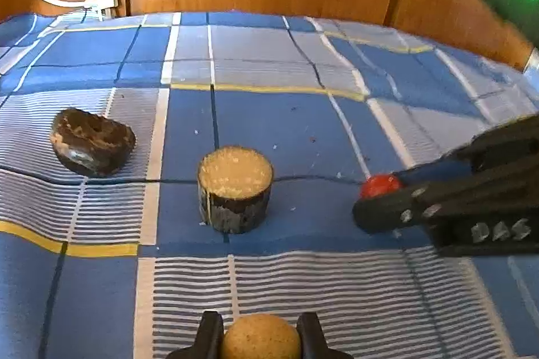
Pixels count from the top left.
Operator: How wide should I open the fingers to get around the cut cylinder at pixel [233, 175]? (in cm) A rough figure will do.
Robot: 3 cm, roughly.
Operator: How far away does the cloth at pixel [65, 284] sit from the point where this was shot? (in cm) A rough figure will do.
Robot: Roughly 14 cm.
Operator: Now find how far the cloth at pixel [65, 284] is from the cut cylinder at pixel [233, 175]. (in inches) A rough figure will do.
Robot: Straight line: 4 in.
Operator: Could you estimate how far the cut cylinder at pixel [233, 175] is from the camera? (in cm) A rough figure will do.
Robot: It's roughly 16 cm from the lens.
